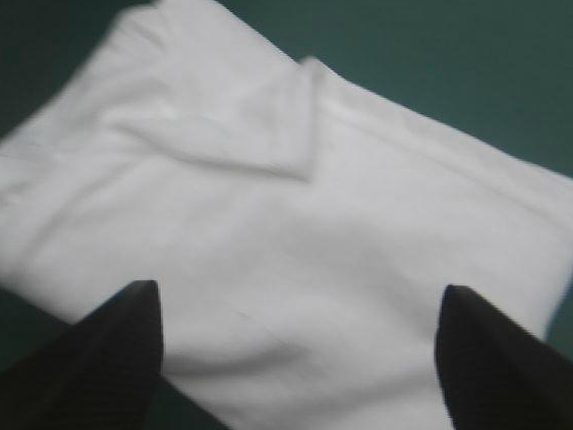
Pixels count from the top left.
shallower of pixel (158, 123) and pixel (342, 407)	pixel (342, 407)
estimated 3D distance, pixel (500, 407) to pixel (236, 83)	23.4 cm
sensor-to-pixel (500, 407) distance	9.2 cm
